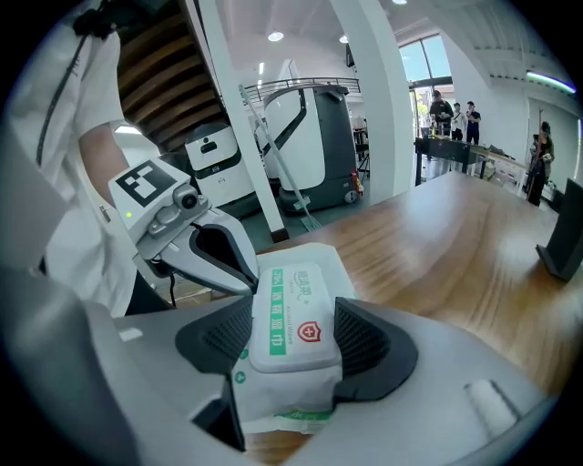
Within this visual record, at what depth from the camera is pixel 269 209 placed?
897mm

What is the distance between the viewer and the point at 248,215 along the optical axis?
1475 millimetres

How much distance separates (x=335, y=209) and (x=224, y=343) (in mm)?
1261

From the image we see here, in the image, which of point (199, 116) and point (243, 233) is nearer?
point (243, 233)

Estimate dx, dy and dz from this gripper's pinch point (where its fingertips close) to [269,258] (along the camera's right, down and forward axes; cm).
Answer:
(-2.5, -1.6, 6.5)

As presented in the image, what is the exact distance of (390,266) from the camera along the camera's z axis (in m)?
0.168

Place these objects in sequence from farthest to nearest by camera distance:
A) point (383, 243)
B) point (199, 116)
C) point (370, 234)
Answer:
point (199, 116) > point (370, 234) > point (383, 243)

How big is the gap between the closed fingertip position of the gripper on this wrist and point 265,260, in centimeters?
7.2

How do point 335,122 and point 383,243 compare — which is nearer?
point 383,243

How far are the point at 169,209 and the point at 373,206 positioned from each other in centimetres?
37.4

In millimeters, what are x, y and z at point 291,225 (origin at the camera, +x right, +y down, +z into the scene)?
(-25, -42, 1163)

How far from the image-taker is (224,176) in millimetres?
1231

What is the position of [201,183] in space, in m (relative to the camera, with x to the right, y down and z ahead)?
(-0.937, -0.476, 1.201)

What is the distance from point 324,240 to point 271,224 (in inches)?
29.17

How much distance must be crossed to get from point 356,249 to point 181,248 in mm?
237

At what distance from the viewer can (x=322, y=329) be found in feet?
0.275

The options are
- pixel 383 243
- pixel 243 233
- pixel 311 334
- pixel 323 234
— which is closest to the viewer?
pixel 311 334

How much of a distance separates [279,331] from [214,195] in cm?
151.8

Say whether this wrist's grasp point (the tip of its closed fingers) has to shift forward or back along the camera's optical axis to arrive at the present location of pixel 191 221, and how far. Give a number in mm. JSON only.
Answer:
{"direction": "forward", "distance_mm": 34}

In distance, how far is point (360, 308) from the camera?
67 mm

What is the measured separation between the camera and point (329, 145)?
96.0cm

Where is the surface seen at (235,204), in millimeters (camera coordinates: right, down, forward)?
(-619, -274, 1372)

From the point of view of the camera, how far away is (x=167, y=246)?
0.113m

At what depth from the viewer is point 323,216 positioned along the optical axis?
117.6 cm

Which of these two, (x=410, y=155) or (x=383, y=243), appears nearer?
(x=383, y=243)

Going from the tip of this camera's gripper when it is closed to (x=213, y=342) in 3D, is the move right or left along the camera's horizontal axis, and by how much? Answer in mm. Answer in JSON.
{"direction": "left", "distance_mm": 34}

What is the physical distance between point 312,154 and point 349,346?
3.722ft
